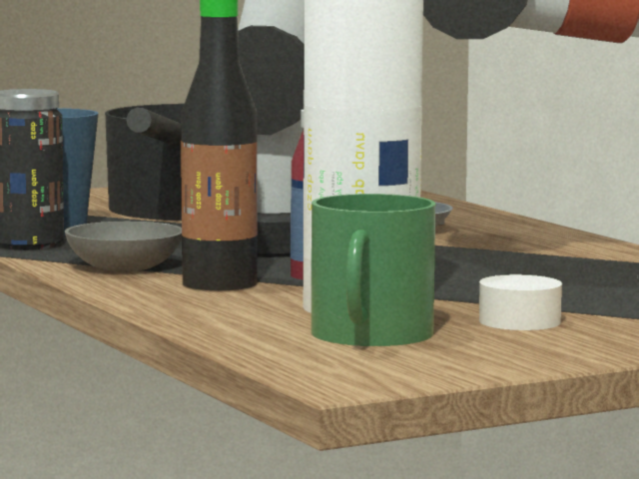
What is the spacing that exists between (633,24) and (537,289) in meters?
0.291

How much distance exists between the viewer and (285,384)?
1.354 metres

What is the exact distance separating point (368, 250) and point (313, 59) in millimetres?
172

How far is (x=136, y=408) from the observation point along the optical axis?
461.2cm

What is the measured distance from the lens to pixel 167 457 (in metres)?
4.222

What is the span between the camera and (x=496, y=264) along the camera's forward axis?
1778 mm

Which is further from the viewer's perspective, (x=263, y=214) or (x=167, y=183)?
(x=167, y=183)

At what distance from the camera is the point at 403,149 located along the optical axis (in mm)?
1549

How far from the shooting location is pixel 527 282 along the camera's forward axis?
1.547 meters

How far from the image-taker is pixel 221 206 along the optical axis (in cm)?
164.7

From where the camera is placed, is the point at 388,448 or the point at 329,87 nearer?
the point at 329,87

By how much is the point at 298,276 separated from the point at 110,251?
0.154 m

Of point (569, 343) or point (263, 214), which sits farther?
point (263, 214)

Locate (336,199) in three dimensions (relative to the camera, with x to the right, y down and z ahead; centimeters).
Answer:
(1.3, -2.9, 152.7)

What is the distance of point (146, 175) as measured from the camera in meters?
2.007

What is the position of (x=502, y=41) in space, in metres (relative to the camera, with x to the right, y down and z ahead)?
(0.205, -0.222, 2.362)

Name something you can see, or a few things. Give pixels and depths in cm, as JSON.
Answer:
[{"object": "jar", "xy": [31, 170], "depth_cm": 181.7}, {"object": "cylinder", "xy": [520, 302], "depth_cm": 152.1}]

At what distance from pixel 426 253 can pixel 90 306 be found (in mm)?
291
